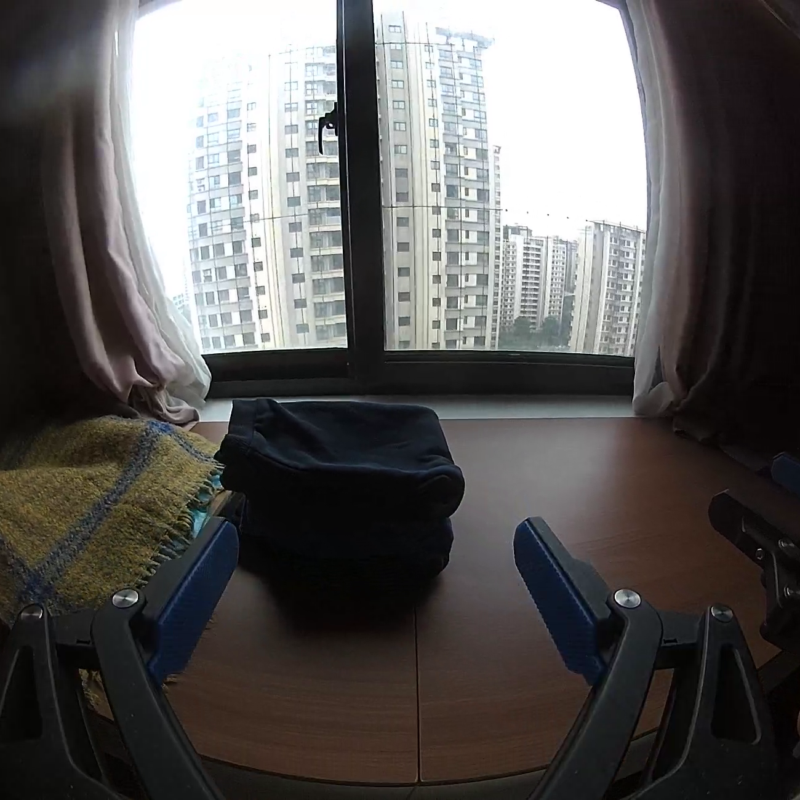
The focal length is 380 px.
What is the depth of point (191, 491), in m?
0.501
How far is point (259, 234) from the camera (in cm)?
76.7
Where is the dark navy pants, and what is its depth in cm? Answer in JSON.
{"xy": [343, 480], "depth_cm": 36.4}
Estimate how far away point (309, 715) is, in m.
0.261
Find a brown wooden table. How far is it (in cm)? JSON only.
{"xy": [565, 480], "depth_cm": 56.0}
